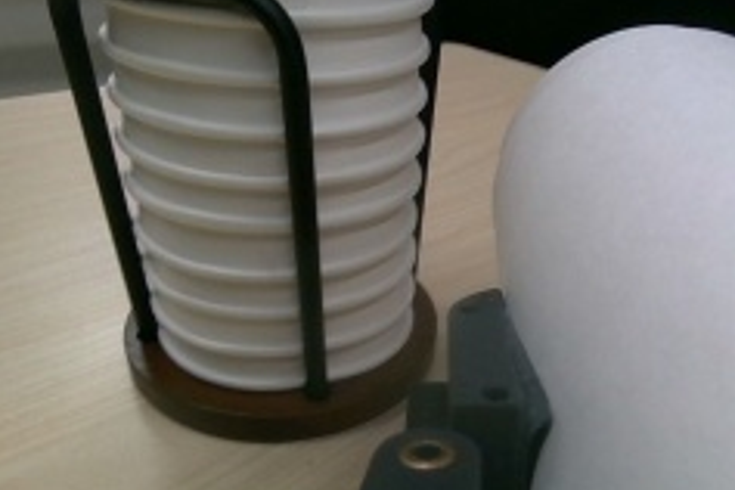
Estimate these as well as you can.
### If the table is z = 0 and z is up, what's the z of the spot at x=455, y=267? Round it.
0 centimeters.

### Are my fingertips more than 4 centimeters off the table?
Yes.

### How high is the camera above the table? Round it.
15 centimeters.

